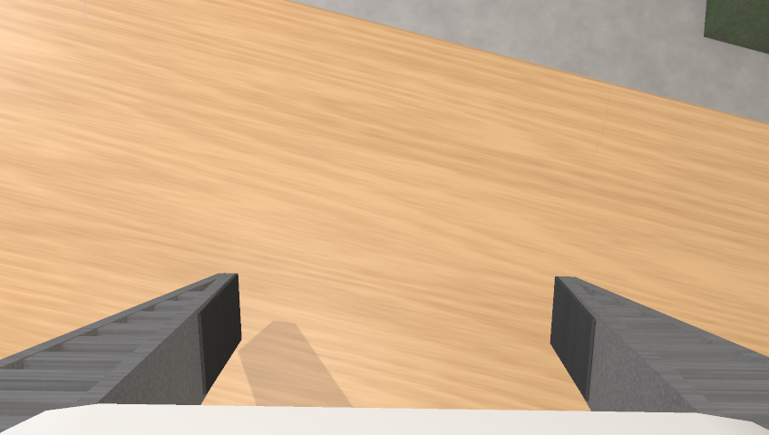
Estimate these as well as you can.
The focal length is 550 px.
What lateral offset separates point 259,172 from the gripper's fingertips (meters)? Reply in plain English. The arm's lateral step to align the jaws with point 259,172 is 0.036 m to the left.
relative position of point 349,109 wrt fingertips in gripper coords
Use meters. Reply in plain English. Measured from the fingertips in the gripper frame, point 349,109 lies 0.013 m to the left, 0.045 m up and 0.032 m forward.
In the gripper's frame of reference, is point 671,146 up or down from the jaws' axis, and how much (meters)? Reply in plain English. The TCP, moving up or down in the tool frame to center on point 671,146, needs to go 0.035 m up.
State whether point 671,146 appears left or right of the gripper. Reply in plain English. From the hand's current position, point 671,146 is to the right.
